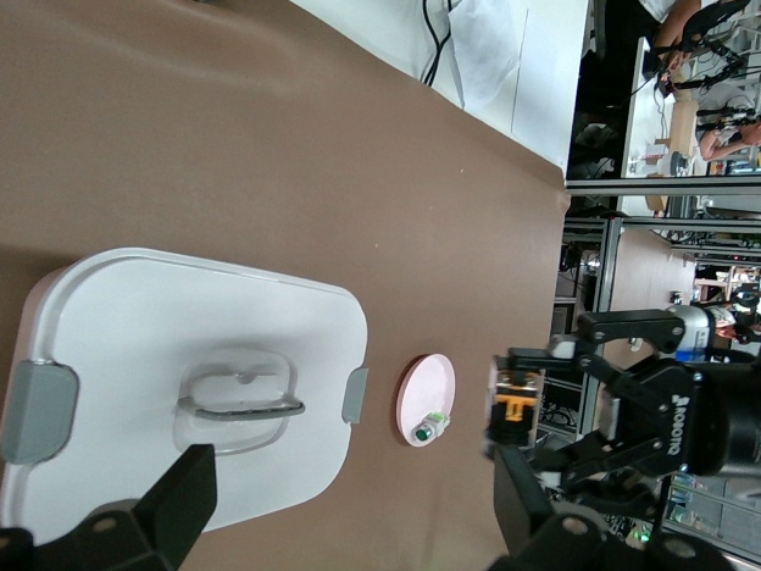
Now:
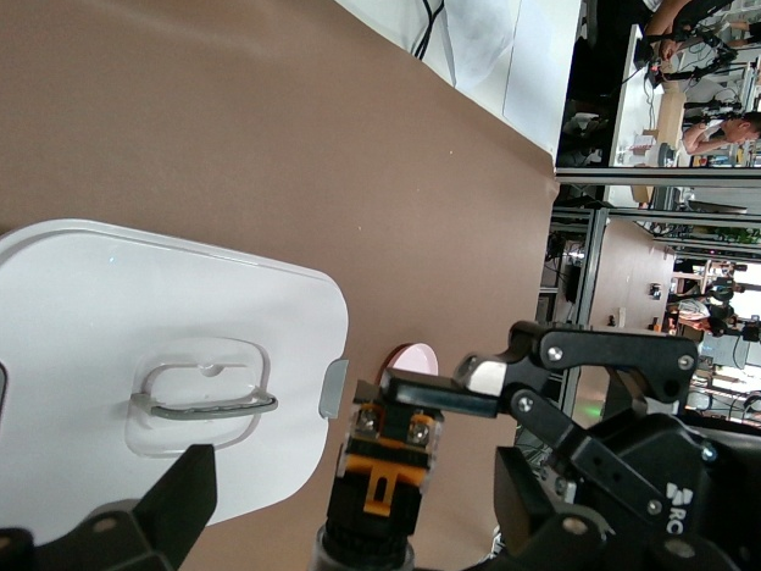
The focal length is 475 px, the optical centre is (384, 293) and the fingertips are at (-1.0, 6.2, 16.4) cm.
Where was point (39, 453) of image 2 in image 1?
[103, 450]
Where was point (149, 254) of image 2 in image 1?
[190, 275]
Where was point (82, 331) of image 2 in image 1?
[137, 344]
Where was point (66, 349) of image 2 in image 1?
[124, 360]
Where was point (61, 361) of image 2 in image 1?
[121, 370]
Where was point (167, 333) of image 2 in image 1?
[207, 345]
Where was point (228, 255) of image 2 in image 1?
[258, 274]
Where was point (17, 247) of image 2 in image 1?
[86, 273]
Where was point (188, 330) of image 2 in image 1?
[224, 341]
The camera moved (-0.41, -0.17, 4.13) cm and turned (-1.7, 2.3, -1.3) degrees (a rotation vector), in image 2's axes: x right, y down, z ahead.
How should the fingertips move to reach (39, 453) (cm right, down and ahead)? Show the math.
Same point in image 1: (103, 450)
Lens distortion: small
Without the rotation = (103, 450) rotated by (1.7, -2.3, 1.3) degrees = (76, 432)
Parallax in x = 76 - 39 = 37 px
Pixels from centre = 76 - 384 = -308 px
Depth = (focal length · move right - pixels from centre · move ahead) / parallax = (475 · (-0.41) - (-308) · 4.13) / 37 = (-194.75 - (-1272.04)) / 37 = 1077.29 / 37 = 29.1 cm
Right of the camera ≈ -21.4 cm
Down from the camera ≈ 10.0 cm
From the fingertips = (right, down, depth) - fingertips = (-21.4, 10.0, 29.1) - (-1.0, 6.2, 16.4) = (-20.4, 3.8, 12.7) cm
Between the fingers? no
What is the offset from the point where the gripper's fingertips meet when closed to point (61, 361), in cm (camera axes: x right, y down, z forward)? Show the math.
Same point in image 1: (121, 370)
Lens distortion: small
Without the rotation = (121, 370) rotated by (1.7, -2.3, 1.3) degrees = (95, 351)
Parallax in x = 95 - 61 = 34 px
Pixels from centre = 95 - 384 = -289 px
Depth = (focal length · move right - pixels from centre · move ahead) / parallax = (475 · (-0.41) - (-289) · 4.13) / 34 = (-194.75 - (-1193.57)) / 34 = 998.82 / 34 = 29.4 cm
Right of the camera ≈ -20.3 cm
Down from the camera ≈ 4.3 cm
From the fingertips = (right, down, depth) - fingertips = (-20.3, 4.3, 29.4) - (-1.0, 6.2, 16.4) = (-19.3, -1.9, 13.0) cm
Between the fingers? no
